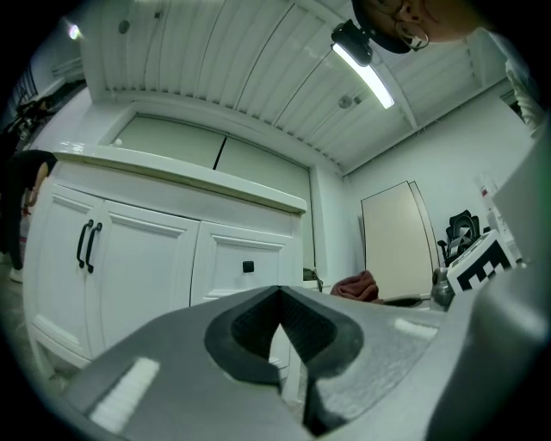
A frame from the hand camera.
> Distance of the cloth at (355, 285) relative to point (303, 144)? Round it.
276 cm.
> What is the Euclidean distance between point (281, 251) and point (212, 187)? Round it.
29 cm.
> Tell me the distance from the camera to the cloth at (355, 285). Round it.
14 cm.
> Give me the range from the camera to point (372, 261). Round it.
159 cm.
